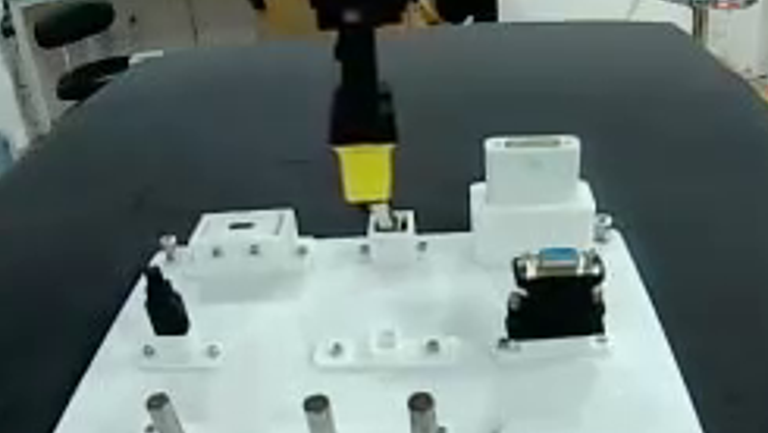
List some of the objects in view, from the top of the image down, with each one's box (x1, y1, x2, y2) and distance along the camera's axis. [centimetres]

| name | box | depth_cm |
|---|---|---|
| black stool | [34, 0, 132, 104] | 199.8 |
| black plastic part | [505, 254, 605, 342] | 24.6 |
| black plastic part | [144, 264, 191, 339] | 26.3 |

